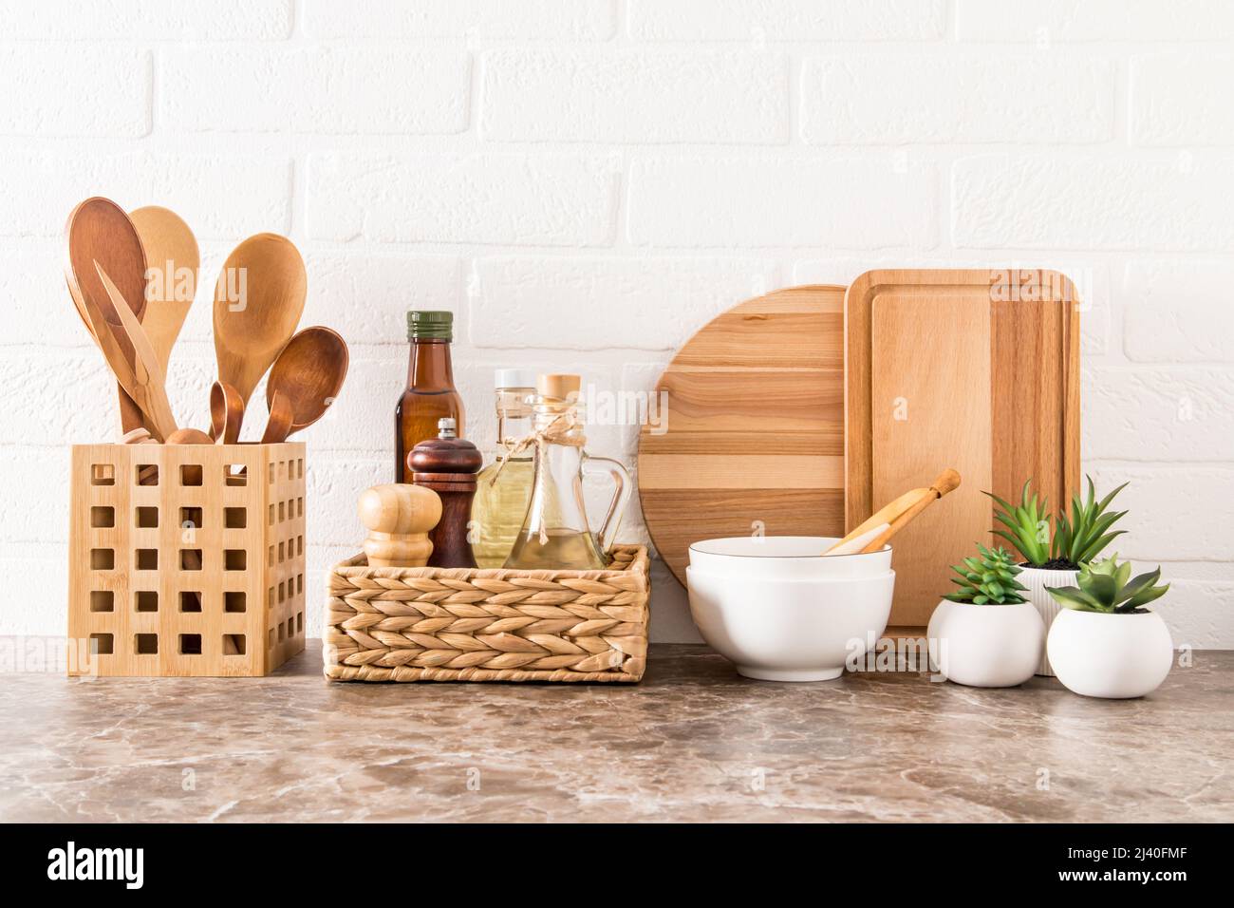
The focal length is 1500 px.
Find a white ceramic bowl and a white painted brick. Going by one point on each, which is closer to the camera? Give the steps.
White ceramic bowl: pixel (790, 620), depth ≈ 96.1 cm
White painted brick: pixel (957, 99), depth ≈ 111.9 cm
Compare the depths: 96.1 < 111.9
Answer: white ceramic bowl
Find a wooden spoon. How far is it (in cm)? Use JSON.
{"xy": [119, 263], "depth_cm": 101.6}
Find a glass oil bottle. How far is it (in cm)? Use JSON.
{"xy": [504, 473], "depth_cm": 103.7}
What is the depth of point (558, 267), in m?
1.130
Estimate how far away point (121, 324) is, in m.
1.009
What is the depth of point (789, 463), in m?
1.104
